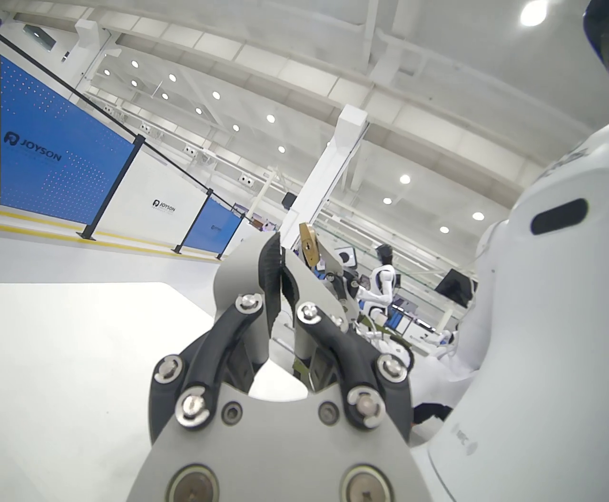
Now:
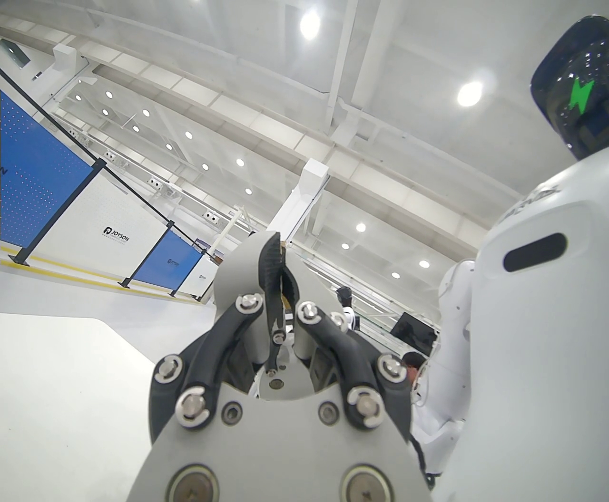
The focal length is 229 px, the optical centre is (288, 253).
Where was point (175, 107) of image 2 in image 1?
[200, 66]
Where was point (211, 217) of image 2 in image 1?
[246, 181]
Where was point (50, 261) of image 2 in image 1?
[112, 234]
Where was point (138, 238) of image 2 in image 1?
[183, 208]
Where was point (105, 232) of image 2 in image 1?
[154, 204]
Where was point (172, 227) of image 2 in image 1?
[211, 194]
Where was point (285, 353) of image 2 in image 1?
hidden
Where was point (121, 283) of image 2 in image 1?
[173, 250]
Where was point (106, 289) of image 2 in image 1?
[162, 256]
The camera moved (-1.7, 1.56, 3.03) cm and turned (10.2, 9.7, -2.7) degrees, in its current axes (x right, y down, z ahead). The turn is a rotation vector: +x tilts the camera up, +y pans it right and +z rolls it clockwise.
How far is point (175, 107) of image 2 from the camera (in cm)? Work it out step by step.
Same point in image 1: (200, 66)
Lens distortion: too large to triangulate
Depth ≈ 505.6 cm
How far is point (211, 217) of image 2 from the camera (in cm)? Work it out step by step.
Same point in image 1: (246, 181)
Lens distortion: small
Without the rotation = (246, 181) rotated by (-10.2, -9.7, 2.7) degrees = (209, 219)
Parallax in x = 209 - 211 = -2 px, too small to triangulate
Depth ≈ 619.8 cm
